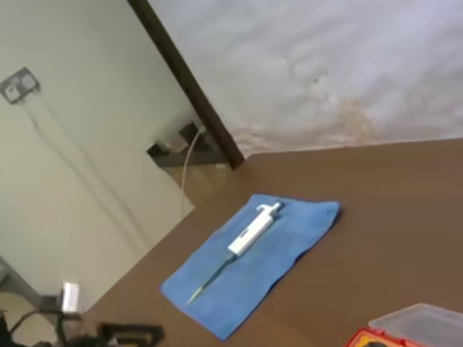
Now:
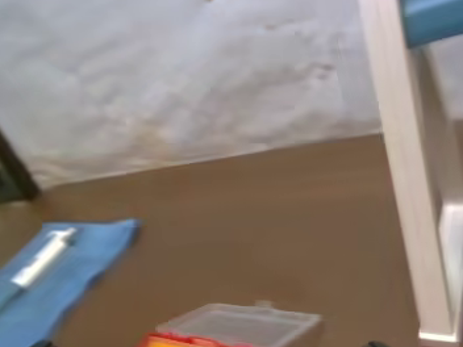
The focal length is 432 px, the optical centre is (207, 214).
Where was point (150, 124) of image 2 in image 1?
[356, 104]
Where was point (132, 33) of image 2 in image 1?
[344, 17]
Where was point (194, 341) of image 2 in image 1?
[407, 344]
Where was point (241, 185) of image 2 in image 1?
[456, 176]
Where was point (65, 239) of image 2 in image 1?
[272, 214]
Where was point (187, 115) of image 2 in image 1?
[398, 96]
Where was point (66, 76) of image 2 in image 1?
[275, 59]
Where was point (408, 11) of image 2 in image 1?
out of view
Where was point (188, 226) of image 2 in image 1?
[394, 215]
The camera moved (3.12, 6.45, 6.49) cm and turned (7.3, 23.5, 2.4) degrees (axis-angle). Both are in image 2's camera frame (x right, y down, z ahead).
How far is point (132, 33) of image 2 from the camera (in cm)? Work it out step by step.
Same point in image 1: (344, 17)
Lens distortion: small
Without the rotation = (344, 17) rotated by (-7.3, -23.5, -2.4) degrees = (154, 85)
Shift in y = 85 - 33 = 52 px
Pixels from centre = 85 - 214 = -129 px
Depth = (focal length · move down - pixels from centre · move ahead) / shift = (432 · 6.45 - (-129) · 6.49) / 52 = (2786.4 - (-837.21)) / 52 = 3623.61 / 52 = 69.7 cm
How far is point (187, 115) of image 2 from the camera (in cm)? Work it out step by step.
Same point in image 1: (398, 96)
Lens distortion: small
Without the rotation = (398, 96) rotated by (-7.3, -23.5, -2.4) degrees = (204, 158)
Shift in y = 158 - 115 = 43 px
Pixels from centre = 158 - 214 = -56 px
Depth = (focal length · move down - pixels from centre · move ahead) / shift = (432 · 6.45 - (-56) · 6.49) / 43 = (2786.4 - (-363.44)) / 43 = 3149.84 / 43 = 73.3 cm
